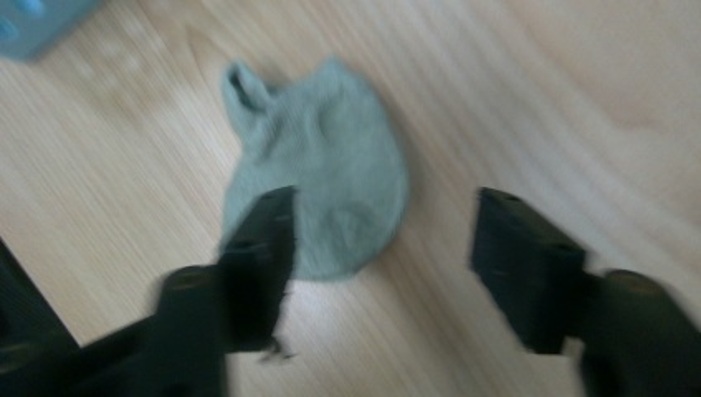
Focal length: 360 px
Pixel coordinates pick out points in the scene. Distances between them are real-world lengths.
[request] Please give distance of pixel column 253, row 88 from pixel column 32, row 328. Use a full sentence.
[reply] In the real scene, pixel column 253, row 88 and pixel column 32, row 328 are separated by 15.0cm, point to point.
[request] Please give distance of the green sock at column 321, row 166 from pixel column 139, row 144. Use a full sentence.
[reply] In the real scene, the green sock at column 321, row 166 and pixel column 139, row 144 are separated by 8.7cm, point to point.
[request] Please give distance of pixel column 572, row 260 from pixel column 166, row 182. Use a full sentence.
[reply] In the real scene, pixel column 572, row 260 and pixel column 166, row 182 are separated by 15.4cm, point to point.
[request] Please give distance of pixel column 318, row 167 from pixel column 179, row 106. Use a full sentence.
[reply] In the real scene, pixel column 318, row 167 and pixel column 179, row 106 are separated by 7.3cm, point to point.
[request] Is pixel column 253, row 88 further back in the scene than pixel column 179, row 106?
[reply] No
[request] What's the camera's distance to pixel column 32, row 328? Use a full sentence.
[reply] The camera is separated from pixel column 32, row 328 by 16.2cm.
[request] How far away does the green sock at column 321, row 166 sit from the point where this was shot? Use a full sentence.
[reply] The camera depth at the green sock at column 321, row 166 is 13.5cm.
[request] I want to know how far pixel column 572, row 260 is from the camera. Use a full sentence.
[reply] The distance between the lens and pixel column 572, row 260 is 6.7cm.
